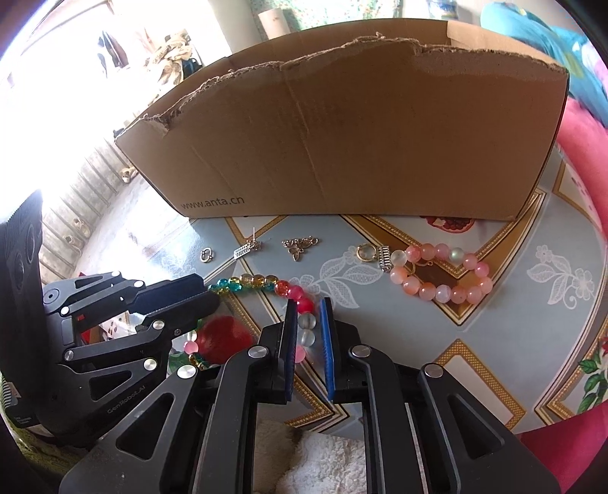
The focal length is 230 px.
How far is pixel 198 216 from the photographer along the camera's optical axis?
0.203m

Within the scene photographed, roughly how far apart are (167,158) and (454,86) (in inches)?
6.72

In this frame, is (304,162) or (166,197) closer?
(304,162)

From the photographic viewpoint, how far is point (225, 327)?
13.7 centimetres

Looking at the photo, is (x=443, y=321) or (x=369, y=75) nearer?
(x=369, y=75)

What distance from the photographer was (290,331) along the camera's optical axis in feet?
0.319

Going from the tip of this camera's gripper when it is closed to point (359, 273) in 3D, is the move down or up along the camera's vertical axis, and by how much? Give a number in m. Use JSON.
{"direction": "up", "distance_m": 0.023}

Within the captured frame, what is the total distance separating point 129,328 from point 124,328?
0.035ft

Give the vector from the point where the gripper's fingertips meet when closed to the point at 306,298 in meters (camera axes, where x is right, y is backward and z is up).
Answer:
(-0.003, -0.004, 0.009)

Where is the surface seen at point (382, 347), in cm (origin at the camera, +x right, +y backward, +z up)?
(3.7, -11.1, -5.1)

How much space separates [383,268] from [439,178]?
0.201ft

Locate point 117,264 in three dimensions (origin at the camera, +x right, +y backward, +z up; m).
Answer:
(-0.245, -0.220, -0.019)

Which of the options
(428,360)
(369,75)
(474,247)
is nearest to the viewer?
(369,75)

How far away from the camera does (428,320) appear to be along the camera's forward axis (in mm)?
110

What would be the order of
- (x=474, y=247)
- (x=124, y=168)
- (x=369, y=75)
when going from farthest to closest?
(x=124, y=168), (x=474, y=247), (x=369, y=75)

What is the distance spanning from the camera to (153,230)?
0.227 metres

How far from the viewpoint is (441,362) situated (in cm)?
9.6

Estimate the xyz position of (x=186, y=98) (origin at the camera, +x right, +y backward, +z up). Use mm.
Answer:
(-64, -89, 78)

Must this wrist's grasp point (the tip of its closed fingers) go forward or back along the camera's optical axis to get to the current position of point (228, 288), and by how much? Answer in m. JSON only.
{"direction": "forward", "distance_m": 0.024}

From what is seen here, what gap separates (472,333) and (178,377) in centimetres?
13.7

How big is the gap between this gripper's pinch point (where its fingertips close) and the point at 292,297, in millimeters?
15

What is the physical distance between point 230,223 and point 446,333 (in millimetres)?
178

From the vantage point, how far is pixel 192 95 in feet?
0.283

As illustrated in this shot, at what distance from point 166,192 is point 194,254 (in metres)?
0.062

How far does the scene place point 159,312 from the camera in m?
0.114

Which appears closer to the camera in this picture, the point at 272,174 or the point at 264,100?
the point at 264,100

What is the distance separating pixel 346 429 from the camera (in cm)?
9.2
